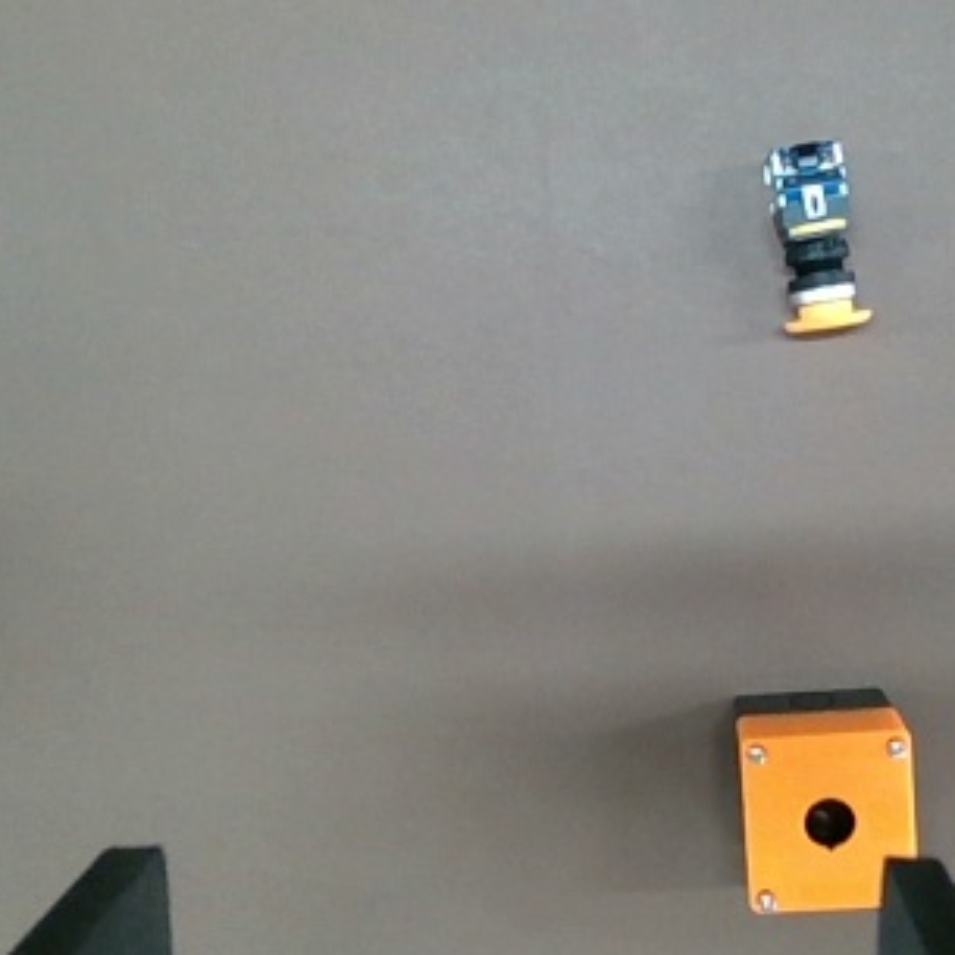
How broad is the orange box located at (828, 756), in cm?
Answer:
7.1 centimetres
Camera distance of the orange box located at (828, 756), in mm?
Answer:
510 millimetres
